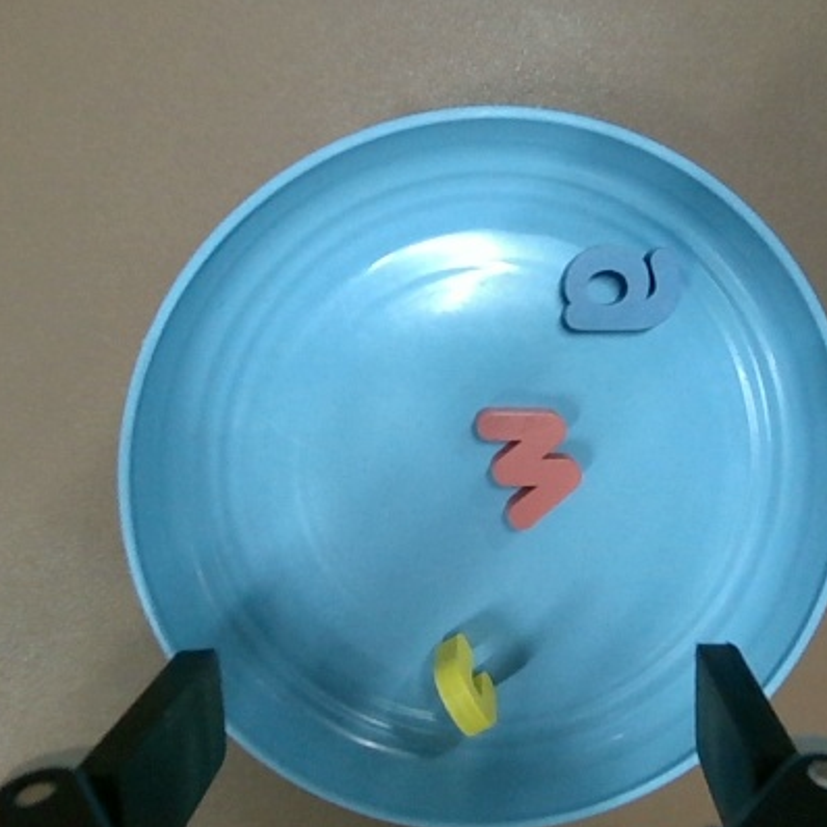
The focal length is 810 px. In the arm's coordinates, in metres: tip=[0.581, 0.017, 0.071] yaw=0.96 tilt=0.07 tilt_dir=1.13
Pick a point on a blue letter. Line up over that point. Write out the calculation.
Blue letter: pixel (620, 289)
Spot straight below the gripper: (457, 541)
Error right in the image: about 0.048 m
Error up in the image: about 0.074 m
Image right, in the arm's axes = (cos(yaw), sin(yaw)) = (cos(0.96), sin(0.96)) = (0.574, 0.819)
Image up, in the arm's axes = (-sin(yaw), cos(yaw)) = (-0.819, 0.574)
Move = error right * image right + error up * image up = 0.048 * (0.574, 0.819) + 0.074 * (-0.819, 0.574) = (-0.033, 0.082) m
Goal = tip + move = (0.581, 0.017) + (-0.033, 0.082) = (0.548, 0.099) m
Distance to move = sqrt((-0.033)^2 + 0.082^2) = 0.088 m
Lined up before moving (within 0.02 m)? 0.088 >= 0.02, so no
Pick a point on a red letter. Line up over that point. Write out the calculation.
Red letter: pixel (530, 466)
Spot straight below the gripper: (457, 541)
Error right in the image: about 0.021 m
Error up in the image: about 0.024 m
Image right, in the arm's axes = (cos(yaw), sin(yaw)) = (cos(0.96), sin(0.96)) = (0.574, 0.819)
Image up, in the arm's axes = (-sin(yaw), cos(yaw)) = (-0.819, 0.574)
Move = error right * image right + error up * image up = 0.021 * (0.574, 0.819) + 0.024 * (-0.819, 0.574) = (-0.008, 0.031) m
Goal = tip + move = (0.581, 0.017) + (-0.008, 0.031) = (0.573, 0.048) m
Distance to move = sqrt((-0.008)^2 + 0.031^2) = 0.032 m
Lined up before moving (within 0.02 m)? 0.032 >= 0.02, so no
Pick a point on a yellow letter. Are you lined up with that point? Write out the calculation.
Yellow letter: pixel (466, 682)
Spot straight below the gripper: (457, 541)
Error right in the image: about 0.002 m
Error up in the image: about -0.033 m
Image right, in the arm's axes = (cos(yaw), sin(yaw)) = (cos(0.96), sin(0.96)) = (0.574, 0.819)
Image up, in the arm's axes = (-sin(yaw), cos(yaw)) = (-0.819, 0.574)
Move = error right * image right + error up * image up = 0.002 * (0.574, 0.819) + (-0.033) * (-0.819, 0.574) = (0.028, -0.017) m
Goal = tip + move = (0.581, 0.017) + (0.028, -0.017) = (0.609, 0.000) m
Distance to move = sqrt(0.028^2 + (-0.017)^2) = 0.033 m
Lined up (within 0.02 m)? 0.033 >= 0.02, so no
